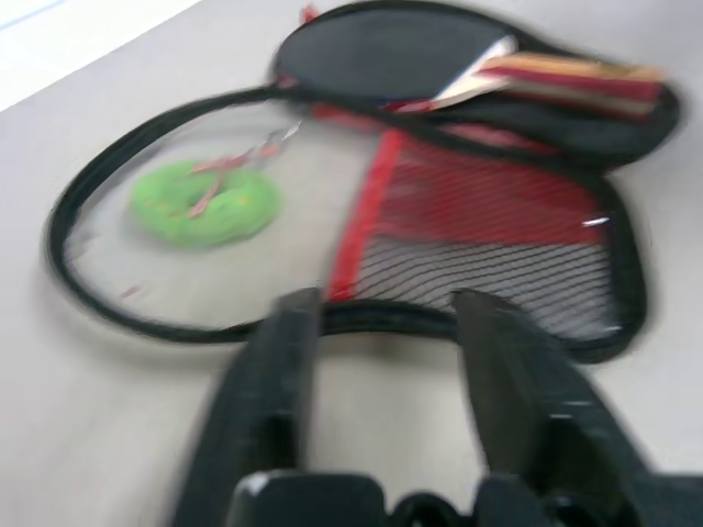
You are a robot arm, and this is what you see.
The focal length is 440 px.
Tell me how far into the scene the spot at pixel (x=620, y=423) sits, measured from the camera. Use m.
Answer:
0.071 meters
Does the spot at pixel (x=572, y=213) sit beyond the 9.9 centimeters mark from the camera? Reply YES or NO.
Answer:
YES
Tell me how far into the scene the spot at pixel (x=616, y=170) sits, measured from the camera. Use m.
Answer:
0.216 meters
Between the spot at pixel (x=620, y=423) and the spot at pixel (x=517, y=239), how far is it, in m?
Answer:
0.127 meters
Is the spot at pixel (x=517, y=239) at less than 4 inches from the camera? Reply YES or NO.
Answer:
NO
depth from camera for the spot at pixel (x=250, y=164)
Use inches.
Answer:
9.4 inches
